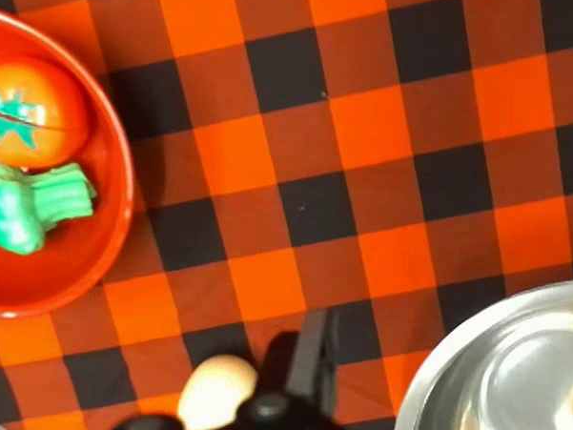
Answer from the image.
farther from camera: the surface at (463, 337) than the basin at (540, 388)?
No.

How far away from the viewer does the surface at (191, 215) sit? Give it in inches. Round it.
Around 17 in.

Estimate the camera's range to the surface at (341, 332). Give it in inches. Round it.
Around 17 in.

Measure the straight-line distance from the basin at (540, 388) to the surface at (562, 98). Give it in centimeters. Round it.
Around 18 cm.

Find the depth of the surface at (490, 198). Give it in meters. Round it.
Around 0.39 m.

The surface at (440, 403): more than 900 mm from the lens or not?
No.

